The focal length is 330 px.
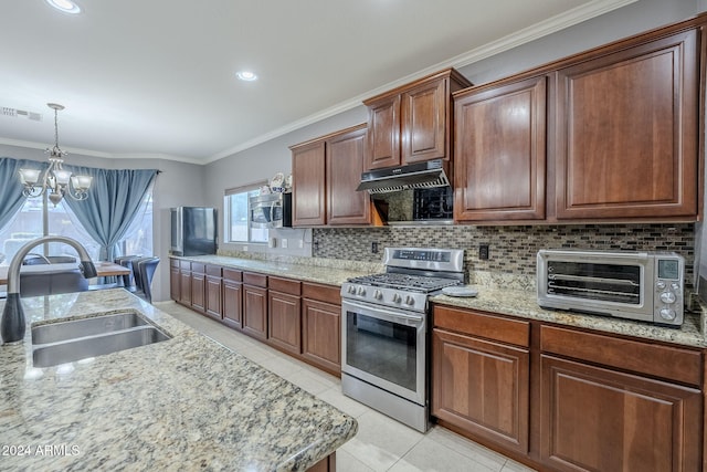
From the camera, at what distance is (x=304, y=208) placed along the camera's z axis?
3.48 meters

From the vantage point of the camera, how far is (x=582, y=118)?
5.82ft

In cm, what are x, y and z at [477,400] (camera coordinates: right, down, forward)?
(72, 95, 189)

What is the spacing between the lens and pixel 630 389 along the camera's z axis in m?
1.43

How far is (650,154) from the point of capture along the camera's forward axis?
5.24ft

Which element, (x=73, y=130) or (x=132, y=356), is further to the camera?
(x=73, y=130)

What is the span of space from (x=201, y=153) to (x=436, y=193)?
14.7ft

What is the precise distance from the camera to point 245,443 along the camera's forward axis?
62cm

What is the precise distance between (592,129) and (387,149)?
1.33m

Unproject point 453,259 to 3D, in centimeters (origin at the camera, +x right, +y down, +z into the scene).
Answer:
(77, 18, 254)

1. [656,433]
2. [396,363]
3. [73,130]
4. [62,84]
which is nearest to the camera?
[656,433]

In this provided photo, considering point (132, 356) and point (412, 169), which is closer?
point (132, 356)

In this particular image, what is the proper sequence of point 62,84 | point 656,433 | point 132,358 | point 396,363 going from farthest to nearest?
point 62,84 > point 396,363 > point 656,433 > point 132,358

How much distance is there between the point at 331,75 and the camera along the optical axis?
113 inches

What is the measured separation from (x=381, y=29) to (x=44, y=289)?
3.66m

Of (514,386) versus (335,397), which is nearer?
(514,386)

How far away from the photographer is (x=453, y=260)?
8.31 feet

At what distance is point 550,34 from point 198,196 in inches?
225

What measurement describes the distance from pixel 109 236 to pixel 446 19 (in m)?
5.83

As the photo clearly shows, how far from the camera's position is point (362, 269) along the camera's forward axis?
329 centimetres

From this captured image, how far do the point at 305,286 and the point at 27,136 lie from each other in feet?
15.4

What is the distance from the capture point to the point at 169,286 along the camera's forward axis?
5.63 m

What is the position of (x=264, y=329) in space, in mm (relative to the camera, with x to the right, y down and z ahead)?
(-957, 1010, 3520)
